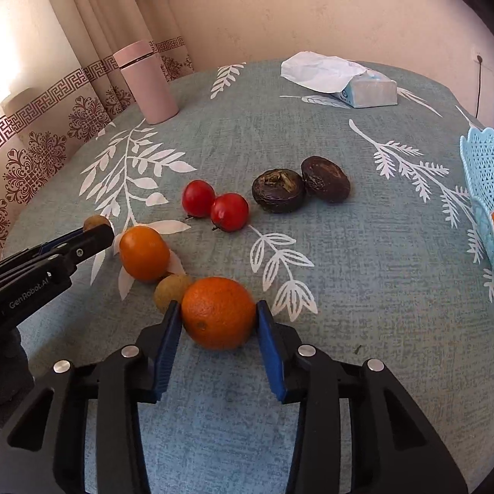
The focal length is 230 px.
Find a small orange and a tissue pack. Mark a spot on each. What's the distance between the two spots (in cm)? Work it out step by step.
Small orange: pixel (218, 312), depth ~ 10.3 cm
Tissue pack: pixel (344, 83), depth ~ 19.9 cm
Gap in the image plane ~ 27.8 cm
Depth gap = 19.9 - 10.3 = 9.6 cm
Distance = sqrt(gap in the image plane**2 + depth gap**2) = sqrt(27.8**2 + 9.6**2) = 29.4 cm
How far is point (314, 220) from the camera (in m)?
0.155
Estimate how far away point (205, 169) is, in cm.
22.7
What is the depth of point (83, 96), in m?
0.404
